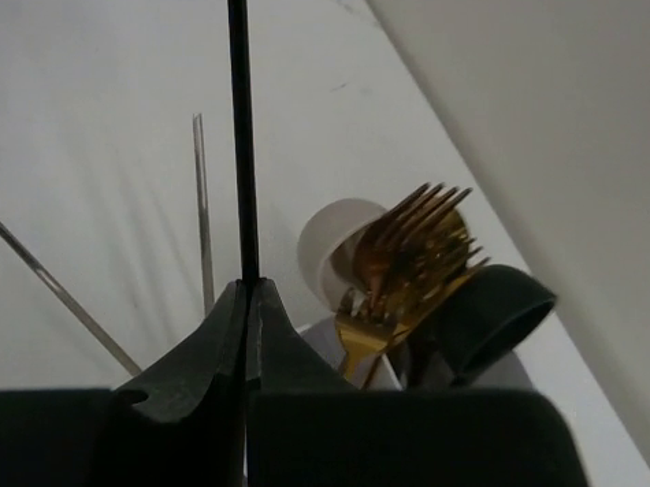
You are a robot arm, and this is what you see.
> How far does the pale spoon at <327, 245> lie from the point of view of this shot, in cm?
20.3
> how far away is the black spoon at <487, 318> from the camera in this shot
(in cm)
19.5
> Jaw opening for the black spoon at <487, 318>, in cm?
4.7
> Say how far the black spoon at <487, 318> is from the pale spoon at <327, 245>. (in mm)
63
